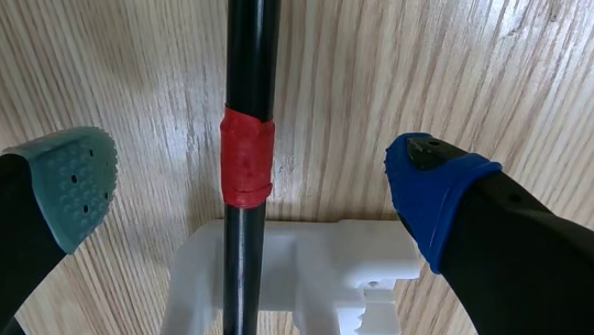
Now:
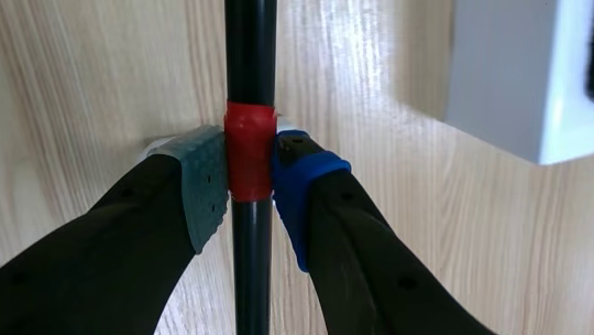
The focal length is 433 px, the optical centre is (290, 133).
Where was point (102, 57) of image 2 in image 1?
[137, 106]
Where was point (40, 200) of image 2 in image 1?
hidden
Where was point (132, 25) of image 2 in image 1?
[188, 66]
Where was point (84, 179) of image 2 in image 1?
[107, 242]
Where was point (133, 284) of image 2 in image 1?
on the gripper
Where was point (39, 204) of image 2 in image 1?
hidden
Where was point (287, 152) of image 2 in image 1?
on the gripper
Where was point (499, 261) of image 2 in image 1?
out of view
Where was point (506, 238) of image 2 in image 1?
out of view
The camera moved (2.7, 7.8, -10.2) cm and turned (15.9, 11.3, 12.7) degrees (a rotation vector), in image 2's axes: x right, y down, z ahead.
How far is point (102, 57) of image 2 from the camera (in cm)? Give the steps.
Same point in image 1: (137, 106)
Lens distortion: small
Without the rotation = (137, 106) rotated by (-15.9, -11.3, -12.7) degrees = (37, 280)
Shift in y = 280 - 57 = 223 px
Pixels from centre = 280 - 133 = 147 px
Depth = (focal length * move down - pixels from centre * move ahead) / shift = (433 * 7.8 - 147 * (-10.2)) / 223 = (3377.4 - (-1499.4)) / 223 = 4876.8 / 223 = 21.9 cm
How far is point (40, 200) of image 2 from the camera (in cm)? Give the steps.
Same point in image 1: hidden, so can't triangulate
Depth: about 23.1 cm
